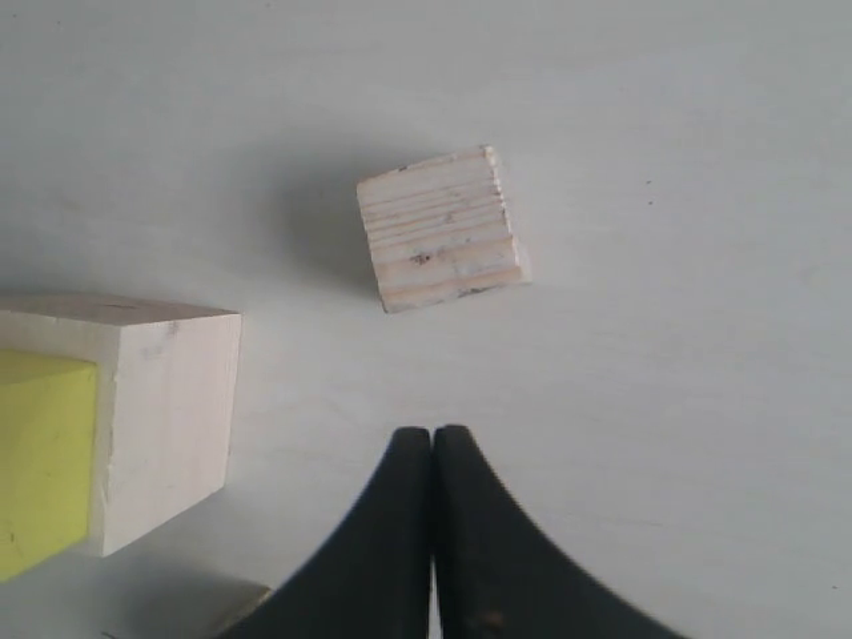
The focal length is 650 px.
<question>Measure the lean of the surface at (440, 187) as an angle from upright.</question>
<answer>Roughly 88°</answer>
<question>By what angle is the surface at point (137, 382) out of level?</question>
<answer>Roughly 90°</answer>
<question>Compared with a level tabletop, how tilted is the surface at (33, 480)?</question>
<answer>Roughly 89°</answer>
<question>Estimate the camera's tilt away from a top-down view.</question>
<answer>Roughly 14°</answer>
